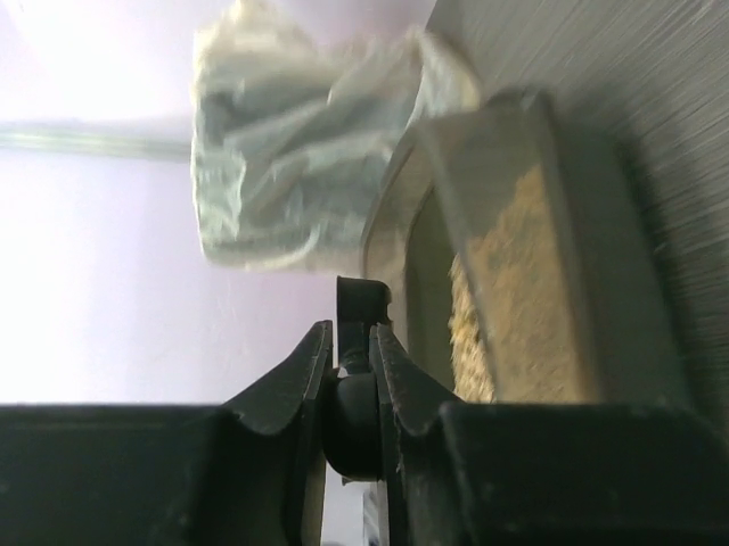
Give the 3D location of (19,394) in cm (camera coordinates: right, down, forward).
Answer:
(-64.4, 22.1, 84.2)

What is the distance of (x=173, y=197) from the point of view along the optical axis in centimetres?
96.7

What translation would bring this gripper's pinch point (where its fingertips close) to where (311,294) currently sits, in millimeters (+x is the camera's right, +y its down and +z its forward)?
(-99, 17, 820)

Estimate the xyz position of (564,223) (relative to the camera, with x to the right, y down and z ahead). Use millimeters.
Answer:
(91, -24, 196)

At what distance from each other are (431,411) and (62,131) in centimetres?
111.0

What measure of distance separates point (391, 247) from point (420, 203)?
0.056 meters

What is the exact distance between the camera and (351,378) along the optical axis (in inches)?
4.26

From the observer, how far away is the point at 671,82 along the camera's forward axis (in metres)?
0.214

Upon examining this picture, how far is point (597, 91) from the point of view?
0.876 feet

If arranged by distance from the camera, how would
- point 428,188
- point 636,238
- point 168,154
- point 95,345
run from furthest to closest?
point 168,154, point 95,345, point 428,188, point 636,238

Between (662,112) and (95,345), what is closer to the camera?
(662,112)

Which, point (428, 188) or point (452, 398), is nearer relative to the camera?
point (452, 398)

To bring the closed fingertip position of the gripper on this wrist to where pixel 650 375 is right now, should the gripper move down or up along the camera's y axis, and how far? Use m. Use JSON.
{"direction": "down", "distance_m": 0.023}

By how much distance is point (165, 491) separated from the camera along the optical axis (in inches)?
1.20

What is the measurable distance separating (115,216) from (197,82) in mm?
620

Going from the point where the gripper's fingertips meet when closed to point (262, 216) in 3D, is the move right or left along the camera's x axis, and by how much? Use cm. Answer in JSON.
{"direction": "left", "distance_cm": 9.2}

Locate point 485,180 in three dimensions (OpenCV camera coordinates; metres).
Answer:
(0.061, -0.047, 0.214)

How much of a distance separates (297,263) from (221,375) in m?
0.481

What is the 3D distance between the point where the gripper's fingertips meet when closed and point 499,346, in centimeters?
7.5

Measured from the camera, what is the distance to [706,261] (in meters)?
0.193

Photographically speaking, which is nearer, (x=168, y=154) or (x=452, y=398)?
(x=452, y=398)

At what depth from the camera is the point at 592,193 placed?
0.686ft

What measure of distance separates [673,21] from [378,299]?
0.645 ft

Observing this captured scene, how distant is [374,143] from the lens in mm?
426

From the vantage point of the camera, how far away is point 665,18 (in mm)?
219

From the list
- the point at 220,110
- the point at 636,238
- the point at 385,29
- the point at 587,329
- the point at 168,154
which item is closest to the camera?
the point at 587,329

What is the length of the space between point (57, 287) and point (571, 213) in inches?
38.91
